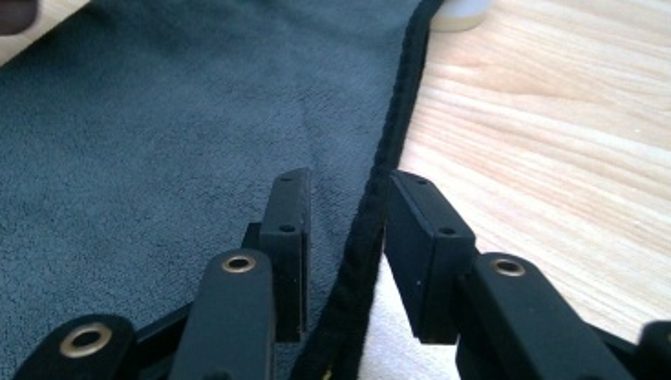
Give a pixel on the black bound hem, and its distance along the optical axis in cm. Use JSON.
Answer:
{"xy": [373, 198], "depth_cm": 16.0}

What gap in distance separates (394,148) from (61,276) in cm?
13.4

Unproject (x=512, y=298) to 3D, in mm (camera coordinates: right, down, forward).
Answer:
(28, 17, 63)

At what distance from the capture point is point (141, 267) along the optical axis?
128 millimetres

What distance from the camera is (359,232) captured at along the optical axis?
144 mm

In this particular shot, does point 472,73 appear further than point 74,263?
Yes

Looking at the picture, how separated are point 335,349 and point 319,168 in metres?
0.076

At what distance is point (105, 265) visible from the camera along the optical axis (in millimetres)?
127

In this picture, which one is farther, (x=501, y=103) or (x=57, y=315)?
(x=501, y=103)

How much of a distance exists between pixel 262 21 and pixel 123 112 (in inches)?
3.78

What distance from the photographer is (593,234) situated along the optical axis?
0.540 feet

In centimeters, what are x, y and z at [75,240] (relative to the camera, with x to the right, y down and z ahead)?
(-9.0, 1.8, 13.4)

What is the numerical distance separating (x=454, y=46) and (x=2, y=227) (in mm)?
238

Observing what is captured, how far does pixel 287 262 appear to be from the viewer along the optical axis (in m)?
0.076

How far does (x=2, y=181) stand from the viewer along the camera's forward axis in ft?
0.494

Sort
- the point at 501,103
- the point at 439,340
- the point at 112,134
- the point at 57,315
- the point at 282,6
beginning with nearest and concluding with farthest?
1. the point at 439,340
2. the point at 57,315
3. the point at 112,134
4. the point at 501,103
5. the point at 282,6

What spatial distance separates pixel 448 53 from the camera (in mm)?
236

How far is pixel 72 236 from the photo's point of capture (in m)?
0.134
